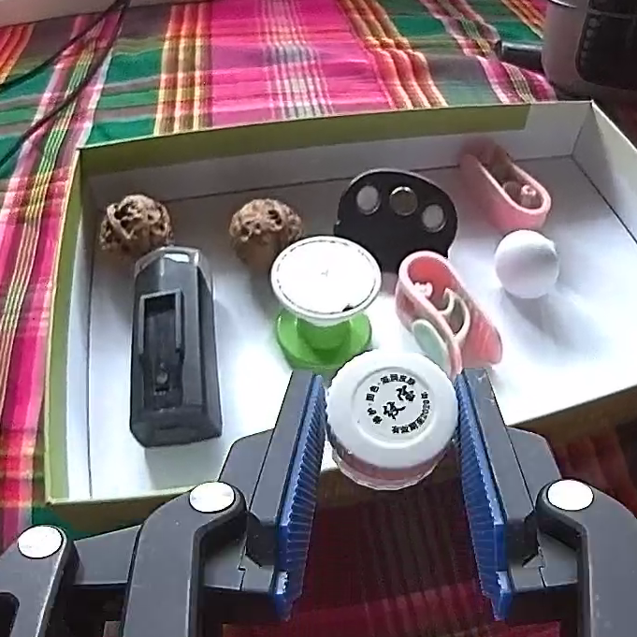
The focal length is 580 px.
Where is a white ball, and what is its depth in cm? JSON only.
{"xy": [527, 263], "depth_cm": 21.0}
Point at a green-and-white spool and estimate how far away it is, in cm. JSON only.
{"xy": [325, 291], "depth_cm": 17.4}
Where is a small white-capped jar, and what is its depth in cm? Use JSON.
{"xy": [387, 416], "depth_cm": 10.9}
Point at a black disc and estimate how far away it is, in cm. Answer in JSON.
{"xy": [397, 211], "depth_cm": 21.6}
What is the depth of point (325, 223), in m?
0.239
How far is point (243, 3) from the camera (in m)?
0.393
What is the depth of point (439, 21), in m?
0.405
